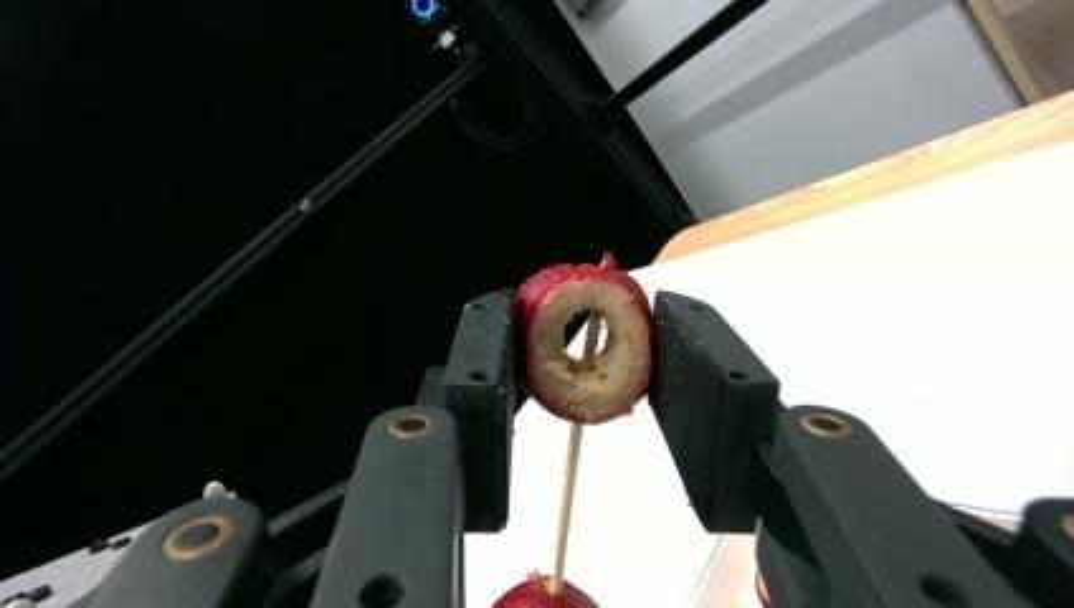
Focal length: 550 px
the red cored fruit seen at (x=586, y=393)_width = 22 millimeters.
the red cored fruit seen at (x=586, y=393) camera depth = 94 millimeters.
